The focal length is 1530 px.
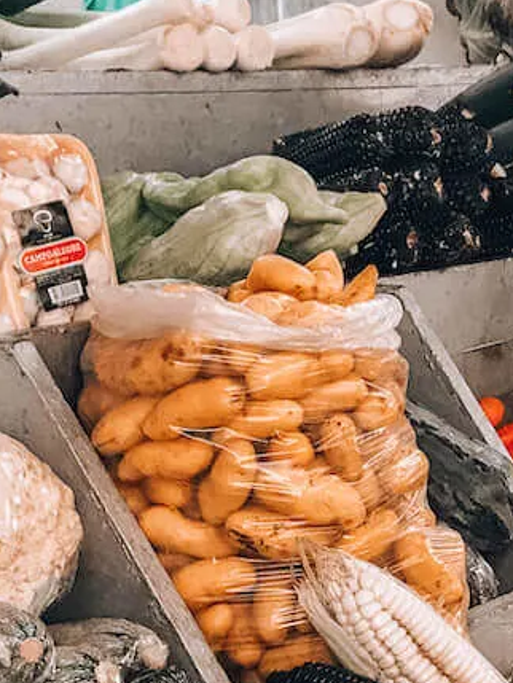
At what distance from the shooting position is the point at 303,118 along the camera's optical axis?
11.8ft

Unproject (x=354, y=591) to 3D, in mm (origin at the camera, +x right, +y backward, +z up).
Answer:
(132, -2044, -338)

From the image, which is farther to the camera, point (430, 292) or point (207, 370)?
point (430, 292)

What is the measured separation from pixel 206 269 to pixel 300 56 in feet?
3.67

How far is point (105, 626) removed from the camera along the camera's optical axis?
6.60 ft

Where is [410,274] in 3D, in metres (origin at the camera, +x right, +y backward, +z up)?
(0.32, -3.21, 0.14)

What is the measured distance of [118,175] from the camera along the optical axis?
2.94m

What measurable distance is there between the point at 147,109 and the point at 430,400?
89 centimetres

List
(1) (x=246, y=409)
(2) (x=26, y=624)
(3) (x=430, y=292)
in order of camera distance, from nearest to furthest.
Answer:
1. (2) (x=26, y=624)
2. (1) (x=246, y=409)
3. (3) (x=430, y=292)

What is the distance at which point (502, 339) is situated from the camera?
3548mm

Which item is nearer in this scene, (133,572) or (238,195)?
(133,572)

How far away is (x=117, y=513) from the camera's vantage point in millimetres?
2128

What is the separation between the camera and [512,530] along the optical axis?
275cm

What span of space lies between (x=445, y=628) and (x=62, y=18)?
2157 millimetres

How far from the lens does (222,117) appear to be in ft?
11.2

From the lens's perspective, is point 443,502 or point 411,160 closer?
point 443,502

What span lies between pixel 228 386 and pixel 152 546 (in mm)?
255

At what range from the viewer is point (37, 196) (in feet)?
8.01

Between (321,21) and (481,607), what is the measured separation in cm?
166

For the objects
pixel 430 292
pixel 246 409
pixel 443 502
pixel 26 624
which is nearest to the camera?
pixel 26 624

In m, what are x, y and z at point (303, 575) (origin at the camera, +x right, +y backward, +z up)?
(0.07, -2.16, -0.33)

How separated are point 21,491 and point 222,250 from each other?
78 centimetres

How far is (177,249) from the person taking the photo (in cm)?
270
